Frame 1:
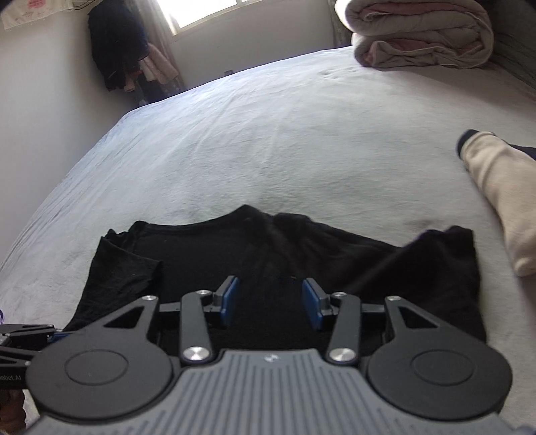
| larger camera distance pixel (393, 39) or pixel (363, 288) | pixel (393, 39) |
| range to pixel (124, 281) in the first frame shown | 10.5 inches |
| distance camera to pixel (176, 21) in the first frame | 67.0 inches |
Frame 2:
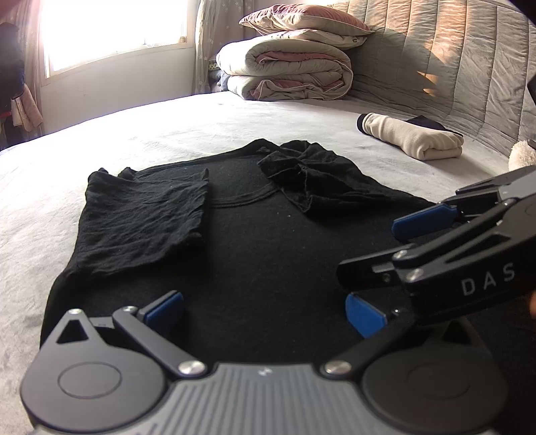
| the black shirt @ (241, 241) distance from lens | 7.4 inches |
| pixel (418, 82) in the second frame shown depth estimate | 28.0 inches |
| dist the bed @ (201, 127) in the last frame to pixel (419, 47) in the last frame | 37.0 inches |
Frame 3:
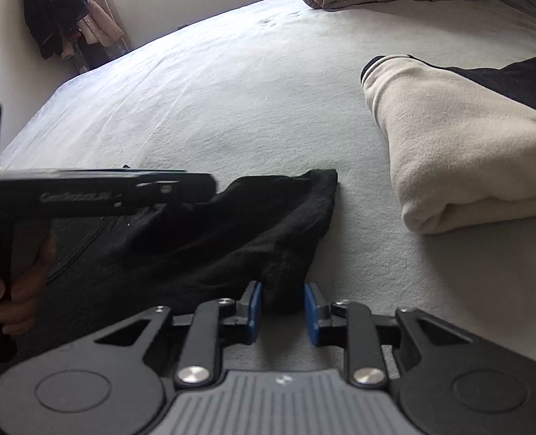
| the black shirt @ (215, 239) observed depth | 6.9 inches |
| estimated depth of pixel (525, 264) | 4.9 inches |
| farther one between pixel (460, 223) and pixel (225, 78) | pixel (225, 78) |
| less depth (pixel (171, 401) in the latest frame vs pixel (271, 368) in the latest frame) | pixel (171, 401) in the latest frame |
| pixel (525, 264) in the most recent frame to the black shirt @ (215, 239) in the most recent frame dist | 7.4 inches |
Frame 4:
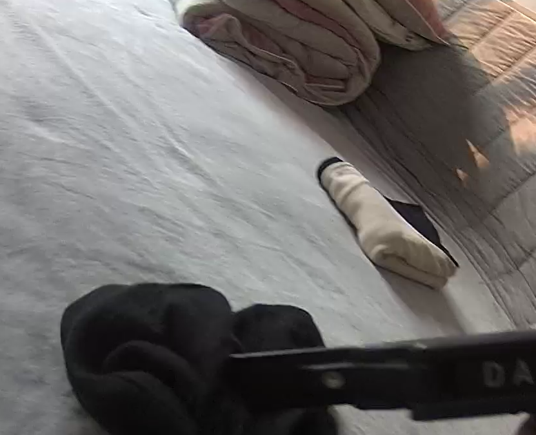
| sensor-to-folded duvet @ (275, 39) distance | 44.5 inches |
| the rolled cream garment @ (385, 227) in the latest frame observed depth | 23.5 inches |
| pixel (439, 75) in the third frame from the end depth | 24.4 inches |
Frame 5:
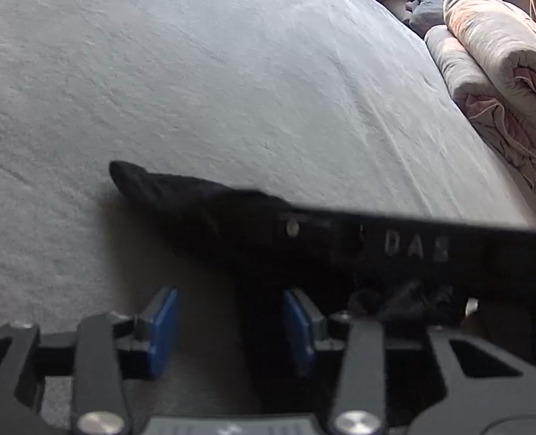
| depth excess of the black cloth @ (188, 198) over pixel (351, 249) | 1.8 inches |
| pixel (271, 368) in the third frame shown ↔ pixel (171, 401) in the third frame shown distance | 4.1 inches |
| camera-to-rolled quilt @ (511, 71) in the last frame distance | 33.2 inches |
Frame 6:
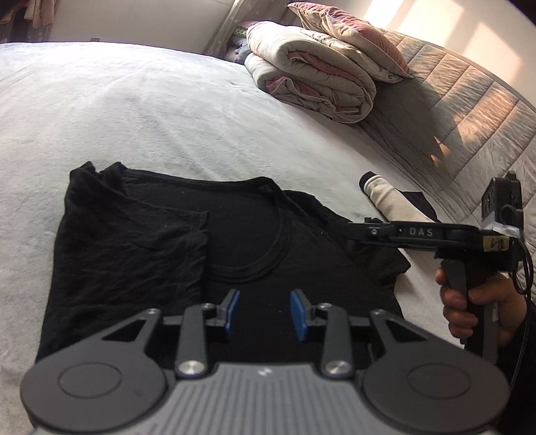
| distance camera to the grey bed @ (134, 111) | 14.2 inches |
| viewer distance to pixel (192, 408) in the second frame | 1.7 inches |
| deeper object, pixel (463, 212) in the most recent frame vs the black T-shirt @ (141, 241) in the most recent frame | pixel (463, 212) in the most recent frame |
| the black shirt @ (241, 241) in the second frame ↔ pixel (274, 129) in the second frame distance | 14.6 inches |
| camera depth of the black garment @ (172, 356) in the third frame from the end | 6.3 inches |
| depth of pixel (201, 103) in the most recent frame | 19.5 inches |
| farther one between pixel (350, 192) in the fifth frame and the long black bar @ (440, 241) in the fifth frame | pixel (350, 192) in the fifth frame |
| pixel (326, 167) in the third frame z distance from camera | 8.9 inches |
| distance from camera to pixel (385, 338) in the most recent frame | 2.8 inches |
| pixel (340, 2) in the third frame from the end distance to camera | 43.9 inches |
